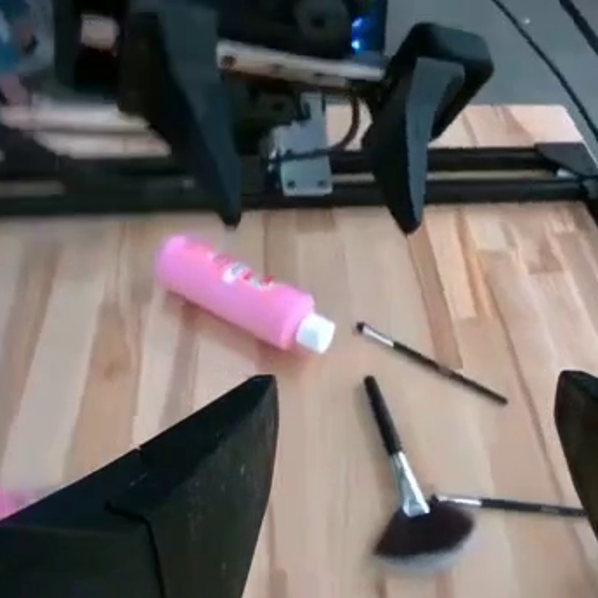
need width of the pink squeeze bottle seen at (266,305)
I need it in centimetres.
4.5
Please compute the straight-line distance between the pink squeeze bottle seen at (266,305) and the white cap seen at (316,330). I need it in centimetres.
4.4
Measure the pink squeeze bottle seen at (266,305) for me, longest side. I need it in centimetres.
16.3
